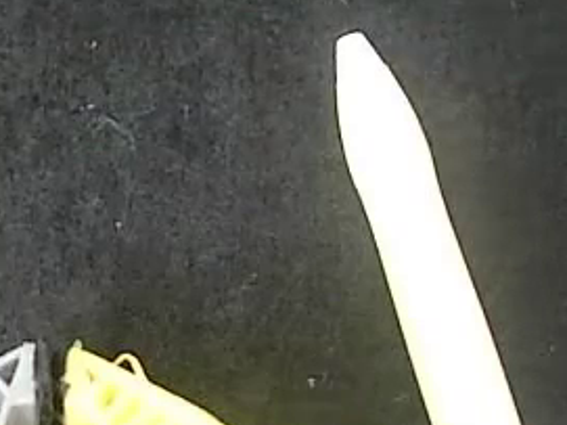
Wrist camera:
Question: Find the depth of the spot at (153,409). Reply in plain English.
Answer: Roughly 11.9 centimetres from the viewpoint.

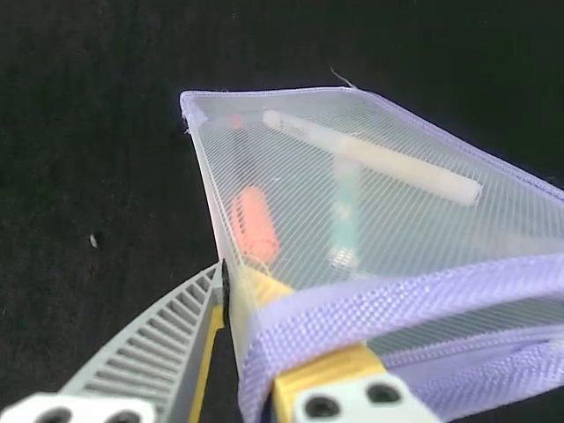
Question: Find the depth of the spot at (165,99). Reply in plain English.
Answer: Roughly 26.1 centimetres from the viewpoint.

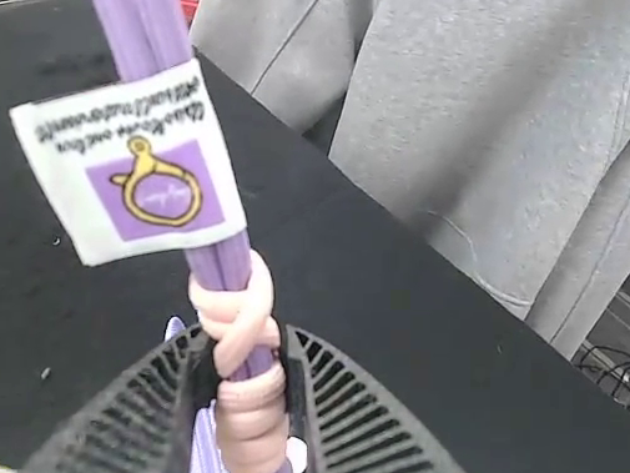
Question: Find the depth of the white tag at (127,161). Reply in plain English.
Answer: Roughly 9.1 centimetres from the viewpoint.

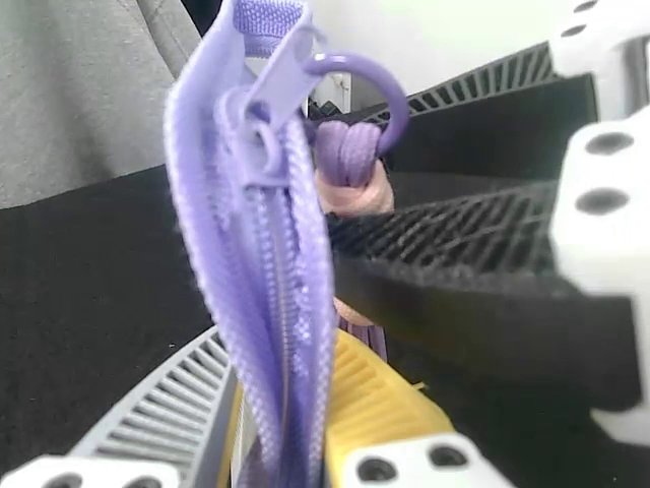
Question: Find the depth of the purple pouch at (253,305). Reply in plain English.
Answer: Roughly 8.6 centimetres from the viewpoint.

